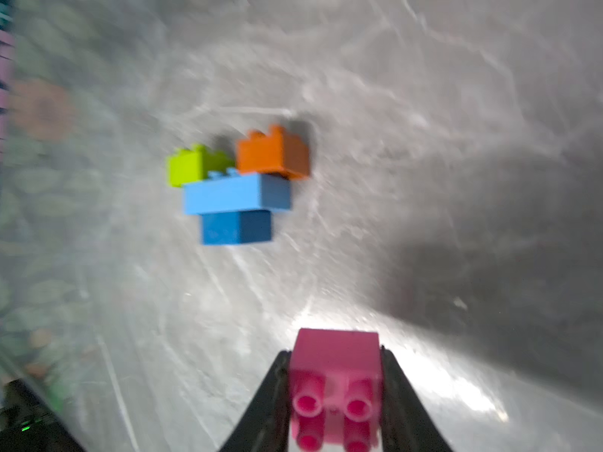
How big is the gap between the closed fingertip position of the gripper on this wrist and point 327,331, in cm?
1.4

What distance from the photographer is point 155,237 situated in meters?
0.245

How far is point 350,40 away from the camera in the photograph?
0.489 feet

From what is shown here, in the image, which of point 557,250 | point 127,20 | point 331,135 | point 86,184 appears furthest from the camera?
point 86,184

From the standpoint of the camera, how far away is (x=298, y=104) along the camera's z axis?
0.549 feet

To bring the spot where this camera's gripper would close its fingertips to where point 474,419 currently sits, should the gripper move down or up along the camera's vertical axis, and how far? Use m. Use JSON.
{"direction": "down", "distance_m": 0.039}

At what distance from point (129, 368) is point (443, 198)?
306mm

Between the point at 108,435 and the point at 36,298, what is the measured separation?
207mm

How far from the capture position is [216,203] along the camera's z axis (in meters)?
0.159

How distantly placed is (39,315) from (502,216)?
51.0 centimetres

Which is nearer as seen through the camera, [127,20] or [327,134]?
[327,134]

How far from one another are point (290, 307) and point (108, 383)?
0.777ft

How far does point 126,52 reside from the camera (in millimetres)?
274

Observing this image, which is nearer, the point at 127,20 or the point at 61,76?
the point at 127,20

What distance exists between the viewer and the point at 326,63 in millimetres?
157

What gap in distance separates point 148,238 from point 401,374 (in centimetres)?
24.5

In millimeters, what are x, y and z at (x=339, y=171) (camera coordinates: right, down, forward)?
(24, -31, 152)

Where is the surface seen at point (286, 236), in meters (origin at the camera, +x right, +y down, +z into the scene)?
(-0.009, 0.006, 0.171)

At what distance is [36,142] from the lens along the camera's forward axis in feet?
1.254

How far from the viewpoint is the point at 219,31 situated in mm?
206

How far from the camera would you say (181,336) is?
0.738 ft

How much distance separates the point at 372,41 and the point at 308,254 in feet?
0.410

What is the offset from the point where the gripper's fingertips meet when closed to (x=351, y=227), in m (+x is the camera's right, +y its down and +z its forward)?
(0.019, -0.048, 0.052)

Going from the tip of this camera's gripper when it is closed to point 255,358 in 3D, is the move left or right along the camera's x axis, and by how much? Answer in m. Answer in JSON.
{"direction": "left", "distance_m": 0.042}

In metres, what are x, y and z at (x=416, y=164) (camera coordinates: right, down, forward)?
(0.062, -0.031, 0.129)

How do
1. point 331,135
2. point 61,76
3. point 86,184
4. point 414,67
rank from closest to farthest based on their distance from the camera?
point 414,67 → point 331,135 → point 86,184 → point 61,76

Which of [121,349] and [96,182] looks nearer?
[121,349]
